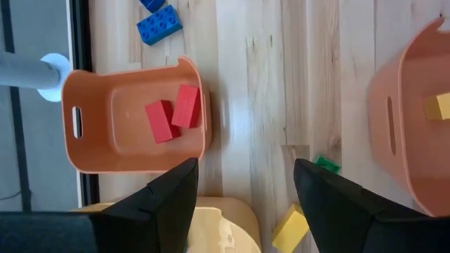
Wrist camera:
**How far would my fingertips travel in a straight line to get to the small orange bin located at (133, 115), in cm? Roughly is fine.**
About 32 centimetres

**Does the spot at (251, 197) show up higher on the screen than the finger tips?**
No

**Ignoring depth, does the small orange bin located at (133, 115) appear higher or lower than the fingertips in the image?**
Higher

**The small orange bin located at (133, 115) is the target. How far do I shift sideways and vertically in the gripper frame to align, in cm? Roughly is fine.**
Left: 17 centimetres, then down: 5 centimetres

